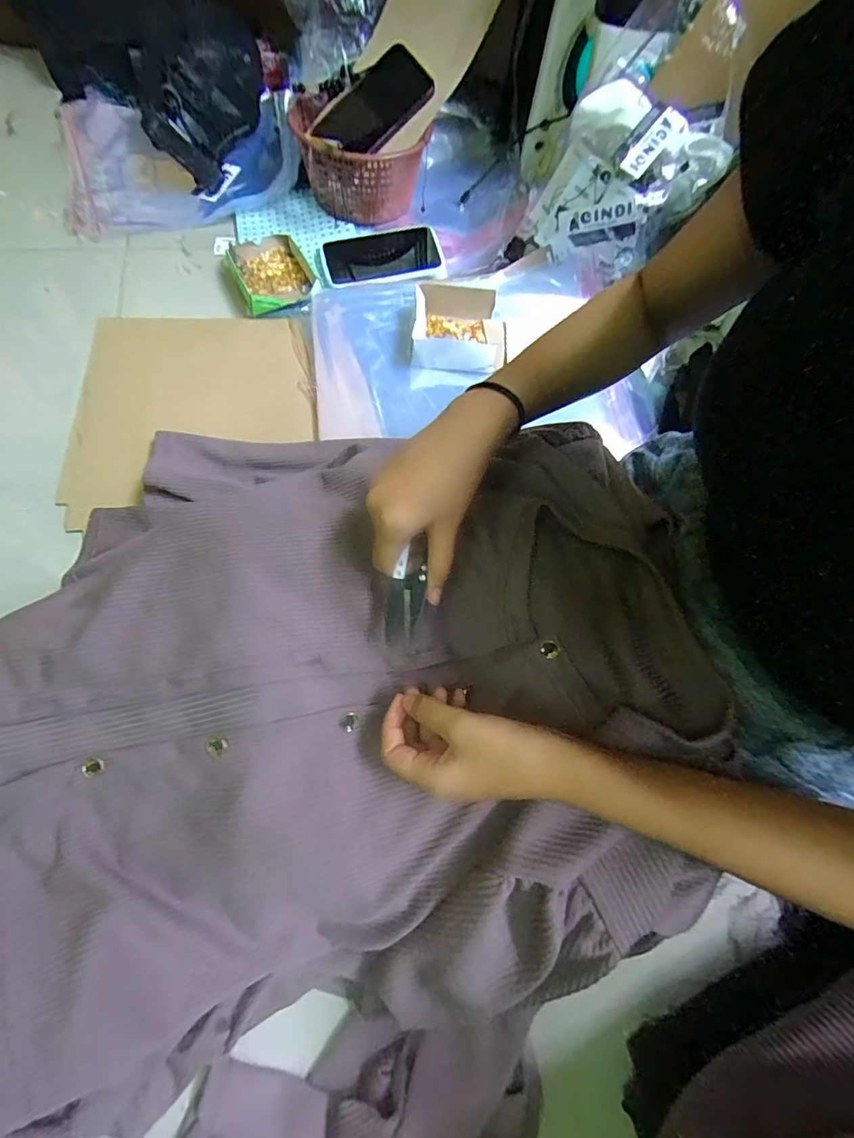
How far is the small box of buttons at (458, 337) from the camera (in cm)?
58.0
